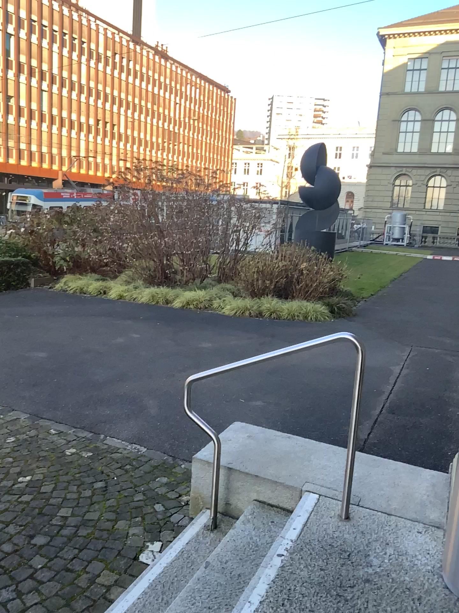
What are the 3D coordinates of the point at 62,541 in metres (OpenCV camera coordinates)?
(-0.97, 1.41, 2.98)

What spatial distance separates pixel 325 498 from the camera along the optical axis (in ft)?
9.37

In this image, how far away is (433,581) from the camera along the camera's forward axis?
2234mm

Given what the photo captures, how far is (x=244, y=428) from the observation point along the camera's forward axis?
3703mm

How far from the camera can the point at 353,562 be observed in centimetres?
234

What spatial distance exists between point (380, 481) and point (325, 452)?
0.43 m

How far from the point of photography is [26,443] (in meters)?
4.17

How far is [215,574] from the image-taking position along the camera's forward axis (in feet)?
7.91

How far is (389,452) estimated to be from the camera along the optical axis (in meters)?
4.45

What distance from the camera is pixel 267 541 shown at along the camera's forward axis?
2627mm

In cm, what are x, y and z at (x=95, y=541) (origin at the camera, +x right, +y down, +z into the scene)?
(-78, 142, 299)

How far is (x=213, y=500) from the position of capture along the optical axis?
10.2 feet

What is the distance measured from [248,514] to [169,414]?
2.09 m

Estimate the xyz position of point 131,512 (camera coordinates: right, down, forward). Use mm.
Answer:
(-628, 1374, 3293)
